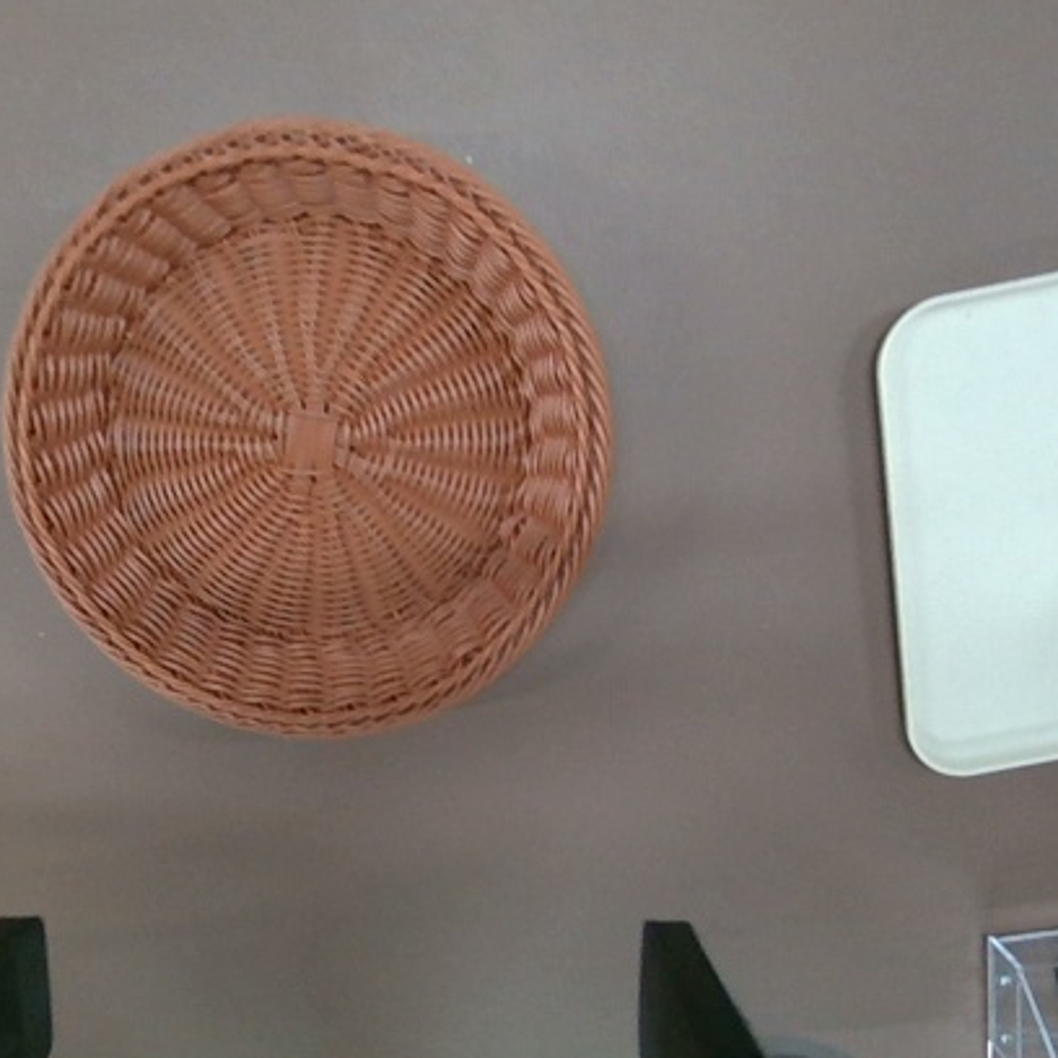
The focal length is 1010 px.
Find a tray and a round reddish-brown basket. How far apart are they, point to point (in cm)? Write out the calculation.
Tray: at (1033, 392), depth ≈ 52.1 cm
Round reddish-brown basket: at (307, 398), depth ≈ 51.6 cm
Gap in the image plane ≈ 37.8 cm
Depth gap = 52.1 - 51.6 = 0.5 cm
Distance = √(gap in the image plane² + depth gap²) = √(37.8² + 0.5²) = 37.8 cm
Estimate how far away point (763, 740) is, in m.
0.578
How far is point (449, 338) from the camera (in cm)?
50.5
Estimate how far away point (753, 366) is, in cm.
52.3
